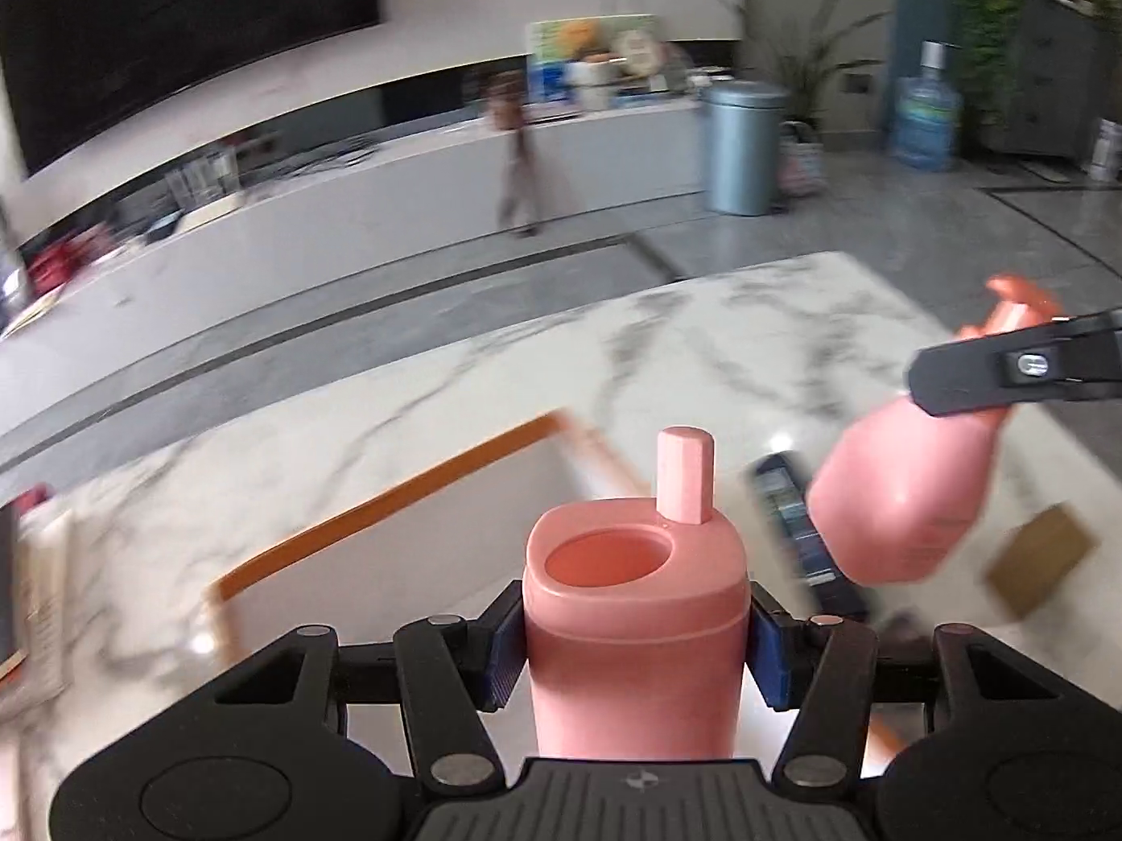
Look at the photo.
spout visible? True or false?
Answer:
true
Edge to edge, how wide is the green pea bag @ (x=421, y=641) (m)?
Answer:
no green pea bag visible
